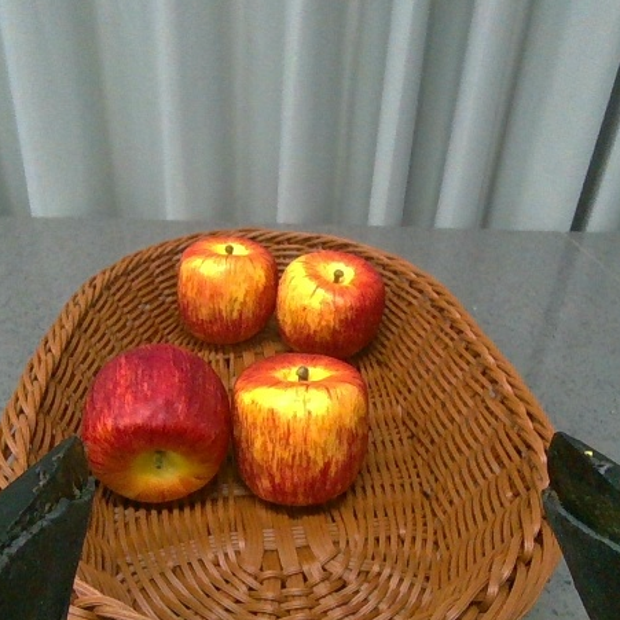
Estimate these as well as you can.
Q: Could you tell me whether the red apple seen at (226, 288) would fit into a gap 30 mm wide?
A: No.
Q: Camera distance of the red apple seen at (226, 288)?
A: 356 mm.
